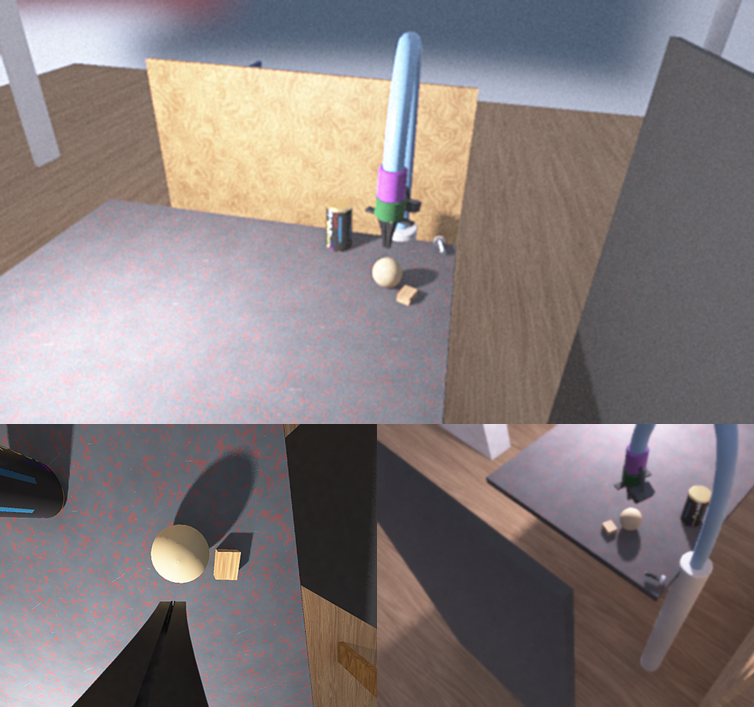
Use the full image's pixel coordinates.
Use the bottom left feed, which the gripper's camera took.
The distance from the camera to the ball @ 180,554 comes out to 12cm.
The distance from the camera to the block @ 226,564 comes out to 17cm.
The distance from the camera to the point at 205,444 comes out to 15cm.
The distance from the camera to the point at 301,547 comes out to 67cm.
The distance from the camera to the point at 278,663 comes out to 25cm.
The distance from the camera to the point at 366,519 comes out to 38cm.
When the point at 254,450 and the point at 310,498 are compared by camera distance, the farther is the point at 310,498.
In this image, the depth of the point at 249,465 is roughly 15cm.
